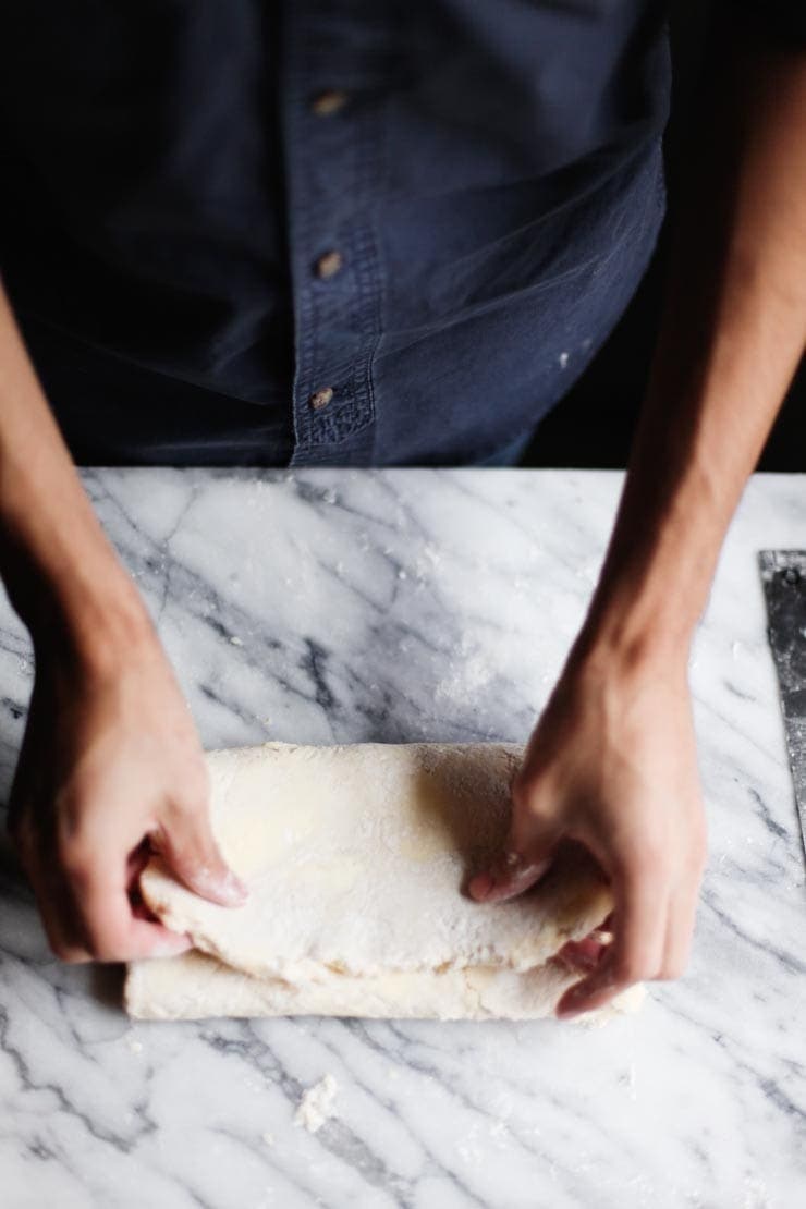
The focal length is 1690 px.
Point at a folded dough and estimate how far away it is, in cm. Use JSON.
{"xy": [365, 892], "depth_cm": 91.8}
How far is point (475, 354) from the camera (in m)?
1.062
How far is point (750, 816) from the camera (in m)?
1.023
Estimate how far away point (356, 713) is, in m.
1.036
